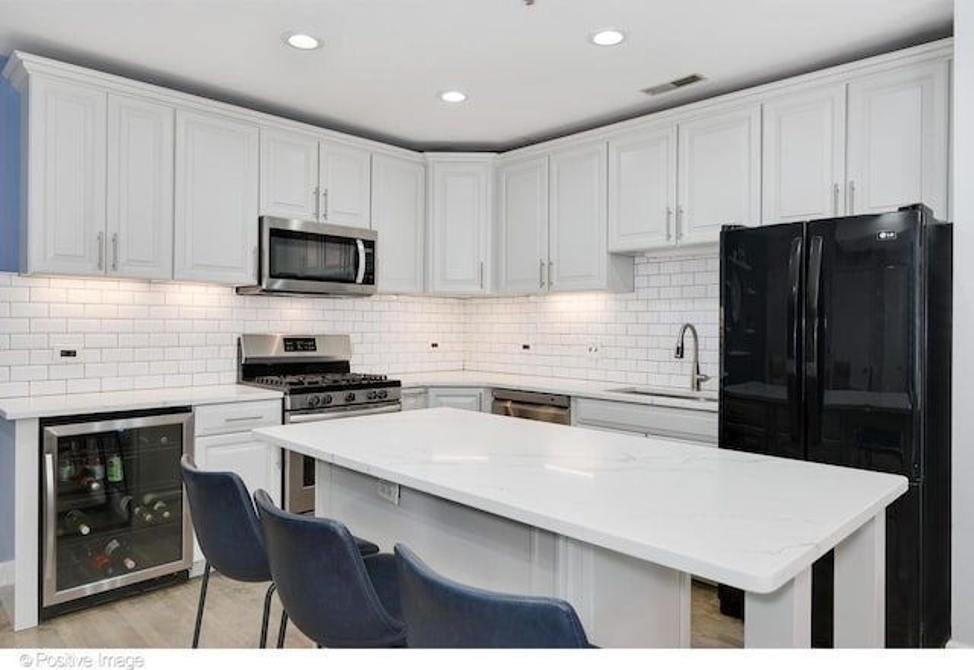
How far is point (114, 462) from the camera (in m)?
3.074
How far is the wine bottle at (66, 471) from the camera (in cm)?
292.2
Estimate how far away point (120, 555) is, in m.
3.100
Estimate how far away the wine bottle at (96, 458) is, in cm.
302.0
